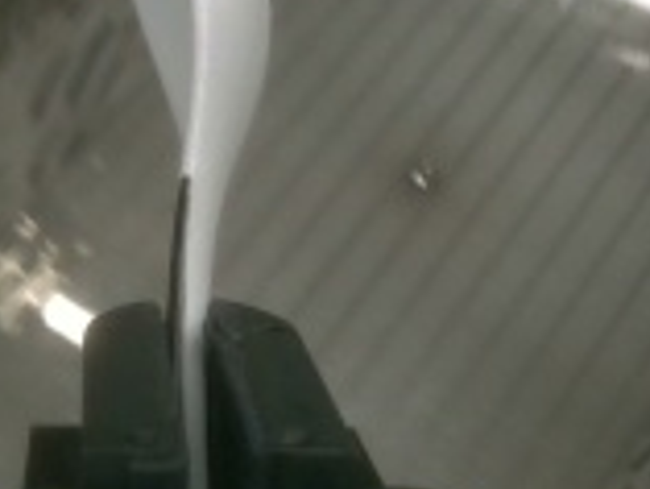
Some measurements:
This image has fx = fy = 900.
1. What is the distance between the camera and pixel (229, 39), in mm? Digits only.
92
2. What is the distance between the camera and pixel (416, 105), in mm? Digits only.
250
3. What is the distance between the camera and pixel (283, 80), in mm? Digits only.
246
4. What is the distance between the camera and pixel (436, 64), in mm? Digits only.
256
5. What is the distance between the camera and pixel (445, 93), in mm? Digits only.
253
6. What is the distance between the camera and pixel (465, 14), in mm? Digits only.
264
7. How far is pixel (47, 134) from where the picture was taken, in mm? Digits only.
227
